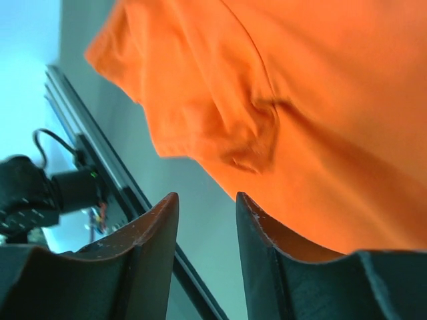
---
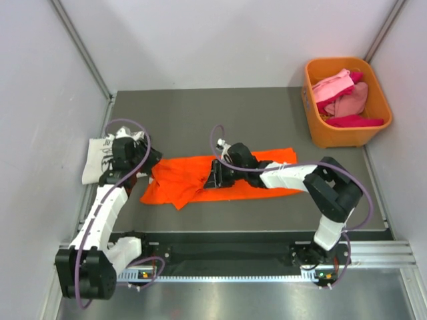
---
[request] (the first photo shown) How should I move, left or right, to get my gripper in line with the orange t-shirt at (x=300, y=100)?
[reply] Right
